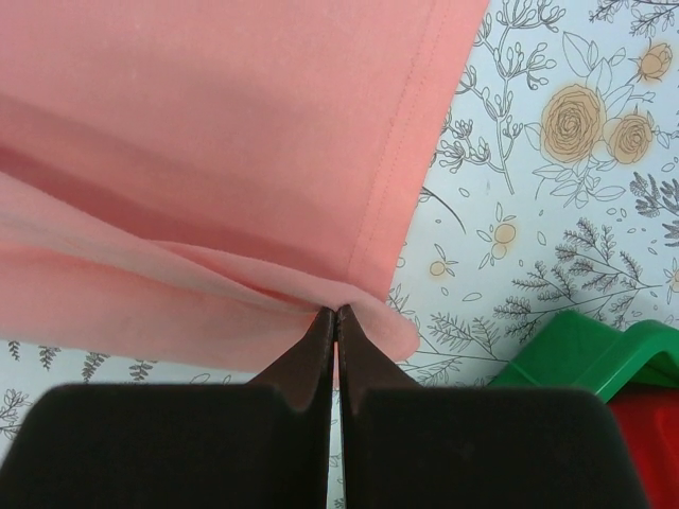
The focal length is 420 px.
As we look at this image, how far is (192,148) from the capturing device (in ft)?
0.562

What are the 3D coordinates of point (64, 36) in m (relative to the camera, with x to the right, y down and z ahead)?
(-0.102, -0.082, 0.152)

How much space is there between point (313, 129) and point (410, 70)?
5.1 cm

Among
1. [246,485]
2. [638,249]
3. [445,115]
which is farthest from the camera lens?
[638,249]

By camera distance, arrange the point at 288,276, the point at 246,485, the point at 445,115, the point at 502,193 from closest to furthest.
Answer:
the point at 246,485 < the point at 288,276 < the point at 445,115 < the point at 502,193

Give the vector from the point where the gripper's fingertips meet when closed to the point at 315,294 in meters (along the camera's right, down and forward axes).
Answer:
(-0.008, -0.005, 0.016)

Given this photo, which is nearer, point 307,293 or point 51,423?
point 51,423

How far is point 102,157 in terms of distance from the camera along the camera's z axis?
16.5 centimetres

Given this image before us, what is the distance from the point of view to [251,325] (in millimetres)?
191

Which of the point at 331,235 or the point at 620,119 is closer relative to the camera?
the point at 331,235

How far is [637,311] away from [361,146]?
21.5cm

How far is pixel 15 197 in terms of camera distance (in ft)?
0.462

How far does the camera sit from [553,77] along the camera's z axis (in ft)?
0.675

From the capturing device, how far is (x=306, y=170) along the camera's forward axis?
18.5cm

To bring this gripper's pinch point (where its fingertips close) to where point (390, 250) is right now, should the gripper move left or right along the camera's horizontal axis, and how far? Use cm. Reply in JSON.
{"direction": "right", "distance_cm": 2.7}

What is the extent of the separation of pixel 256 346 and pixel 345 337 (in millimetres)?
99

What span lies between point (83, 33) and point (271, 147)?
0.079 meters

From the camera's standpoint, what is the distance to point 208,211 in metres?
0.179

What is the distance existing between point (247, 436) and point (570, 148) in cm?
24.0

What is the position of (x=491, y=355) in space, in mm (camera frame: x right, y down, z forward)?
(90, 58, 247)

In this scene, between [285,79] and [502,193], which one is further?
[502,193]

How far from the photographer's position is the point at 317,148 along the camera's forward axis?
183 millimetres

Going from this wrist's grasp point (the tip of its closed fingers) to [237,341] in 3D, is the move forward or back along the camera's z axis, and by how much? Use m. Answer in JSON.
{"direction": "forward", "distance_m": 0.043}

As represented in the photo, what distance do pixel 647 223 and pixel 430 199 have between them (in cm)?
14.5

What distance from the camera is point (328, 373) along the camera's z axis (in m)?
0.085

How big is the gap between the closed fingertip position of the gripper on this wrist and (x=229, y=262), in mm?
48

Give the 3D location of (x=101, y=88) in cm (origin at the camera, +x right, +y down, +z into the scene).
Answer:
(-9.2, -6.6, 15.9)
